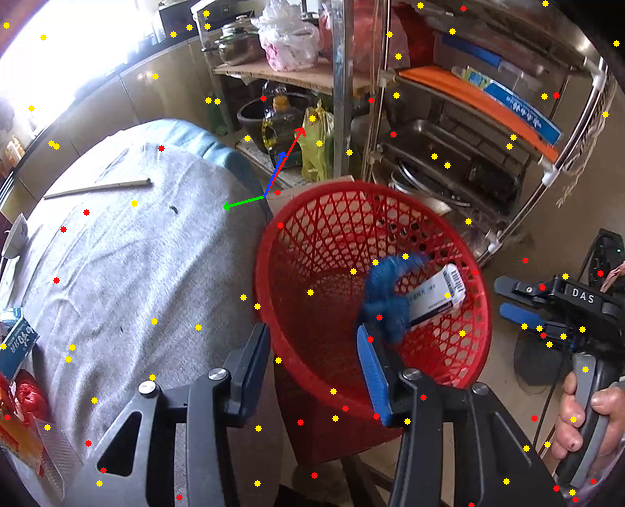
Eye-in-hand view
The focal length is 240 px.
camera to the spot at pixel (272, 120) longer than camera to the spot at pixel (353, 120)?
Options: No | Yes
Yes
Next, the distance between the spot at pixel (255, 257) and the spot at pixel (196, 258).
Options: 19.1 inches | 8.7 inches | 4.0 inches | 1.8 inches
1.8 inches
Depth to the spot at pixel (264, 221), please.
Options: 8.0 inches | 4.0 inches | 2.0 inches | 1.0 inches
8.0 inches
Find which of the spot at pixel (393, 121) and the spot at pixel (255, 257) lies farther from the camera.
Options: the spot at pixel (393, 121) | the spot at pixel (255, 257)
the spot at pixel (393, 121)
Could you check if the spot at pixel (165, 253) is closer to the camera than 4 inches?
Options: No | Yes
No
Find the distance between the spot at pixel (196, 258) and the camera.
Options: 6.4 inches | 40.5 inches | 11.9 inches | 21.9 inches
6.4 inches
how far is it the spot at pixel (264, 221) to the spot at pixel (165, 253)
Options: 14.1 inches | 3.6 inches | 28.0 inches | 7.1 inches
3.6 inches
